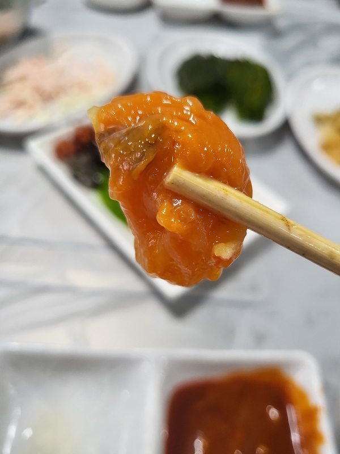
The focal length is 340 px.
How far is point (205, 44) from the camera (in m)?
0.33
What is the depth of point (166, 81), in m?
0.33
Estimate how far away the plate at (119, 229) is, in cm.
25.7
